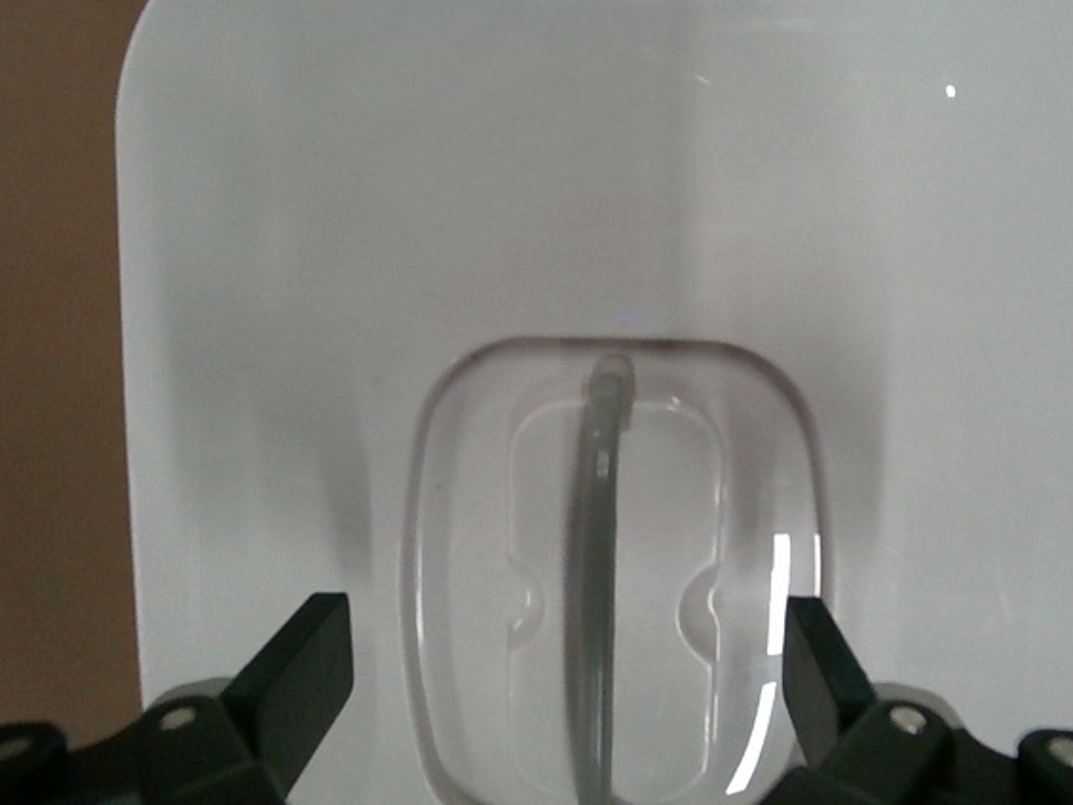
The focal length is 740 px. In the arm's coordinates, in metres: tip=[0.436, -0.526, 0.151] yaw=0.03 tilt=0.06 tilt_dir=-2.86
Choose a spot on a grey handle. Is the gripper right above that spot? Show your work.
Grey handle: pixel (595, 576)
Going straight down, the gripper lands at: (569, 627)
Offset right in the picture ~ 0.006 m
Offset up in the picture ~ 0.013 m
Picture right, in the arm's axes = (cos(yaw), sin(yaw)) = (cos(0.03), sin(0.03)) = (1.000, 0.030)
Picture up, in the arm's axes = (-sin(yaw), cos(yaw)) = (-0.030, 1.000)
Move = offset right * picture right + offset up * picture up = 0.006 * (1.000, 0.030) + 0.013 * (-0.030, 1.000) = (0.006, 0.013) m
Target = tip + move = (0.436, -0.526) + (0.006, 0.013) = (0.442, -0.513) m
Distance to move = sqrt(0.006**2 + 0.013**2) = 0.014 m
Lined up (within 0.02 m)? 0.014 < 0.02, so yes
